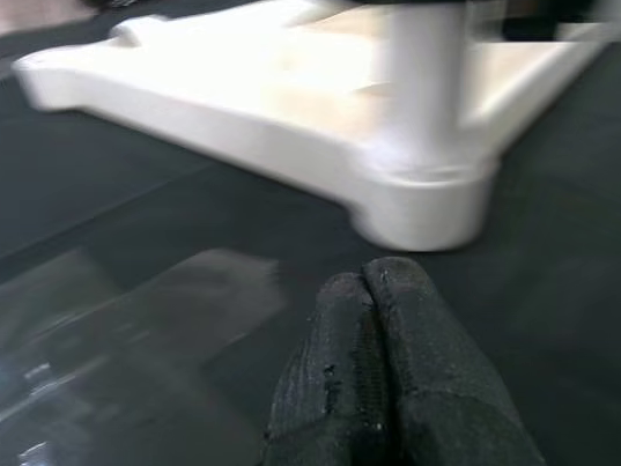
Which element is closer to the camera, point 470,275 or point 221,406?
point 221,406

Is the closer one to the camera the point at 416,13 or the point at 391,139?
the point at 416,13

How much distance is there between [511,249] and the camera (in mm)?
186

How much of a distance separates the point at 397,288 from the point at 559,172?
19.5 cm

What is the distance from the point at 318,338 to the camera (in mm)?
72

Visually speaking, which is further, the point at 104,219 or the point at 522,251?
the point at 104,219

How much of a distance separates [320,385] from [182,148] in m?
0.26

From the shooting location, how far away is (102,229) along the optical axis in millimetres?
225

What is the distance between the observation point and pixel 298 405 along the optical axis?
0.207ft

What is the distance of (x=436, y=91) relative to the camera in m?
0.15

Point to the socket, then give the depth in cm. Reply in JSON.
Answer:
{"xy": [427, 202], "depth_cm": 17.2}

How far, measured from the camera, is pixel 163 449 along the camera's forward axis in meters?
0.13

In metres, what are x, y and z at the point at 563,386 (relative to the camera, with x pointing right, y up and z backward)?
(0.075, -0.046, -0.135)

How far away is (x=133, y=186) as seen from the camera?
10.13 inches

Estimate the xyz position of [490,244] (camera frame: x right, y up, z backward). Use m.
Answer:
(0.075, -0.005, -0.190)

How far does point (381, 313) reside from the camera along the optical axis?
77mm

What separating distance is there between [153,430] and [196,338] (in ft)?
0.12

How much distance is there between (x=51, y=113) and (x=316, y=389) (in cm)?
37.3
